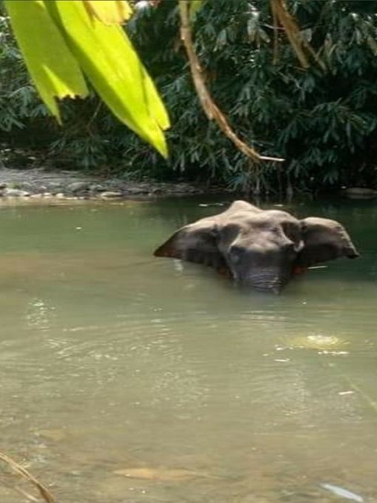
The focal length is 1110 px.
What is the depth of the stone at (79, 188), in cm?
1396.1
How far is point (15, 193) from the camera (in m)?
13.45
